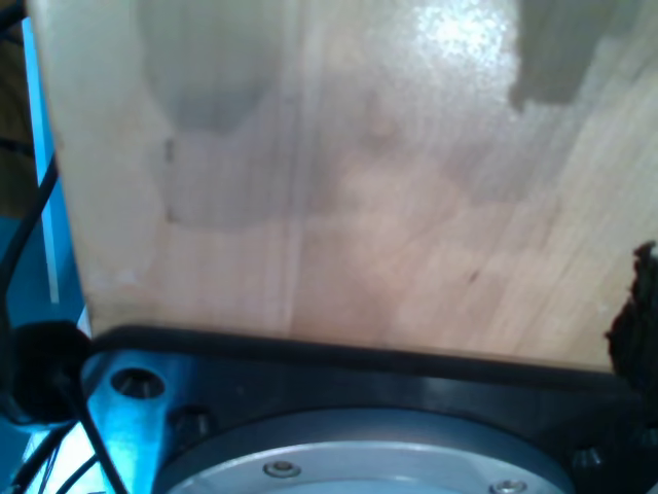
<question>Depth estimate for the wooden table near (x=360, y=206), please. (in metres) Digits only.</question>
<answer>0.113</answer>
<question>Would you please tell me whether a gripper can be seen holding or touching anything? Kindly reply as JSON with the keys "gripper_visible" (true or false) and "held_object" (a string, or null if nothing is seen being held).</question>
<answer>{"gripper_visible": false, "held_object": null}</answer>
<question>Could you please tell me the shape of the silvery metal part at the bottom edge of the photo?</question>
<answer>Round, with a curved edge</answer>
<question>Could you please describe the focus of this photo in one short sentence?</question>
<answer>The photo is rather soft and blurry.</answer>
